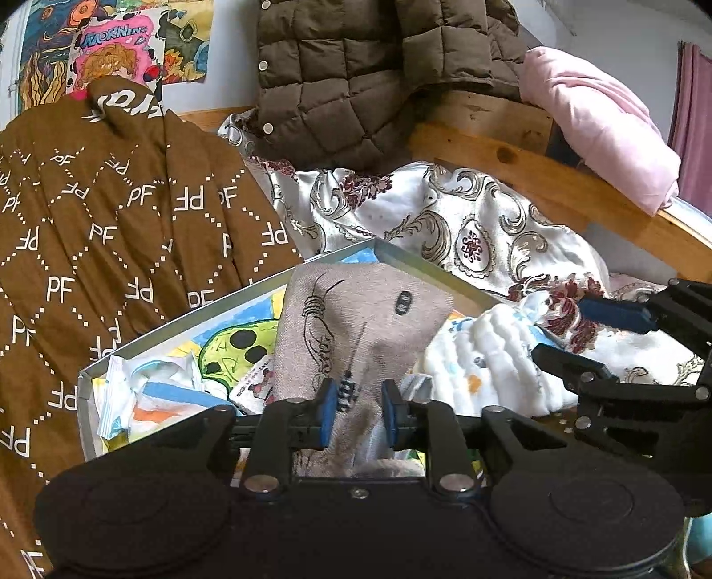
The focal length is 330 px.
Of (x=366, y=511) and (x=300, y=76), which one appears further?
(x=300, y=76)

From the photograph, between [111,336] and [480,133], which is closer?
[111,336]

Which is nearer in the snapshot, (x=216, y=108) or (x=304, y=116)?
(x=304, y=116)

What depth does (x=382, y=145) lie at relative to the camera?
1.703 feet

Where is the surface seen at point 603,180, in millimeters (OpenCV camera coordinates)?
(305, -159, 313)

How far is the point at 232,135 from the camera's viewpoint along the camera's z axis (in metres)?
0.618

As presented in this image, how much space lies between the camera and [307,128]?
1.687ft

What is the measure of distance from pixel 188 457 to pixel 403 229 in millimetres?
411

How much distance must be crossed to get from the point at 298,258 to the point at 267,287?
5.4 centimetres

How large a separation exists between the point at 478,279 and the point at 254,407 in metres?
0.293

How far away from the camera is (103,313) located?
9.95 inches

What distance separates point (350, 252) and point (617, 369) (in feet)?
1.018

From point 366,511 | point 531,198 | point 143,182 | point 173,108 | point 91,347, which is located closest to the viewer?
point 366,511

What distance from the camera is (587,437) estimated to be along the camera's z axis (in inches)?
5.06

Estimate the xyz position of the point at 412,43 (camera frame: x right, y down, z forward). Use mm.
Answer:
(77, -388, 373)

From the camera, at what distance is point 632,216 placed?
0.295 m

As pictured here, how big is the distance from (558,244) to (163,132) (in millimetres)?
516

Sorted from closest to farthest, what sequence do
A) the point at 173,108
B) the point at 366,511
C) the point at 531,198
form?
the point at 366,511 < the point at 531,198 < the point at 173,108

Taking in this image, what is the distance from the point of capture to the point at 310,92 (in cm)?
49.1

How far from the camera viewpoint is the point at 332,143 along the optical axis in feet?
1.712

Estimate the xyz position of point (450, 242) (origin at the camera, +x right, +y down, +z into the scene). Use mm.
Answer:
(104, -75, 372)

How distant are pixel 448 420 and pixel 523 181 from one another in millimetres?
426

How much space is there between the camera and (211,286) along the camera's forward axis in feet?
1.034
